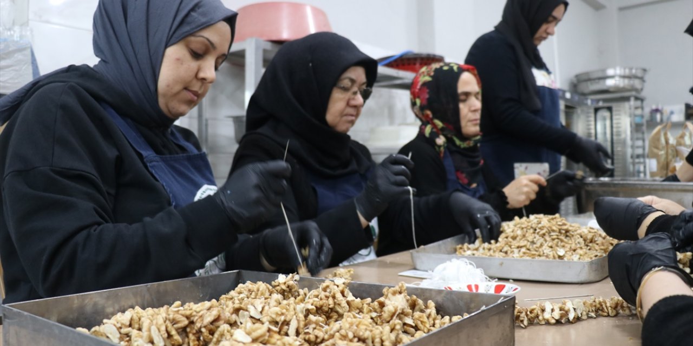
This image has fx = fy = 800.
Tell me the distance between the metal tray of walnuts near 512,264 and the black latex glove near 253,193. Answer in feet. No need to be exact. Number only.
2
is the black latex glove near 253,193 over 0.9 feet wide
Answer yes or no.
No.
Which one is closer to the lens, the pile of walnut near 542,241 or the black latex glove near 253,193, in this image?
black latex glove
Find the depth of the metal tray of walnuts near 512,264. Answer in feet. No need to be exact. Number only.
6
